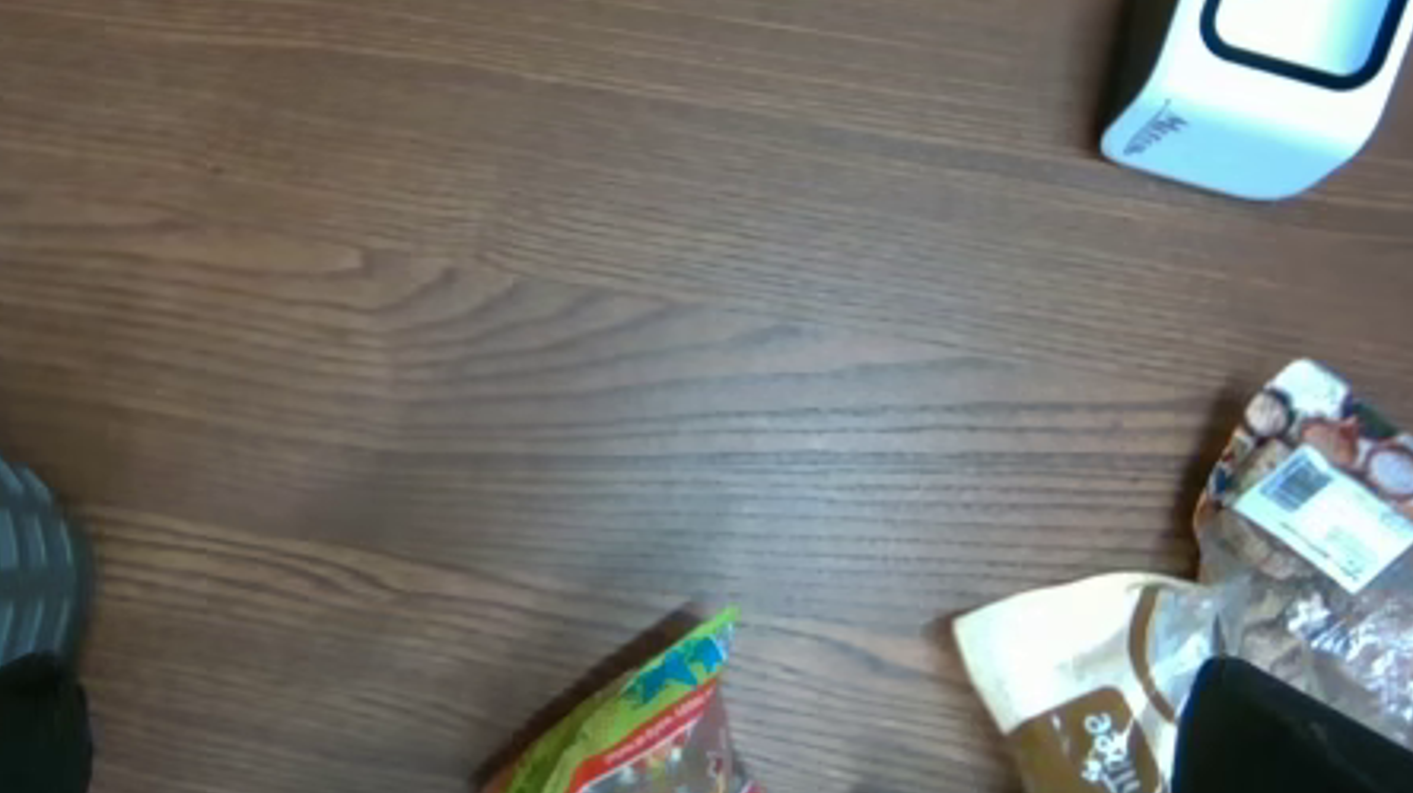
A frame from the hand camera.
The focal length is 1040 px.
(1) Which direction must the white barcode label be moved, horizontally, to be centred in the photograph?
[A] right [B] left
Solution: B
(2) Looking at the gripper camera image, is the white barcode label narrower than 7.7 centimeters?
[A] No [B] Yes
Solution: B
